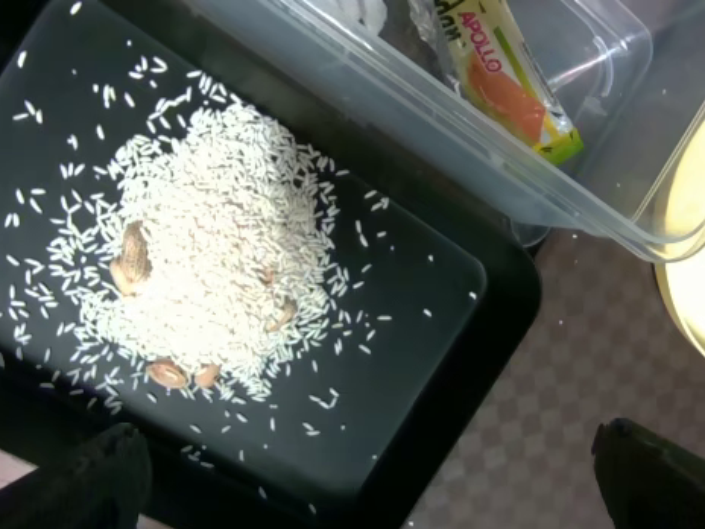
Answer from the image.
[INFO] sideways and up-down gripper shift to the black tray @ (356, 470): left 6 mm, down 140 mm
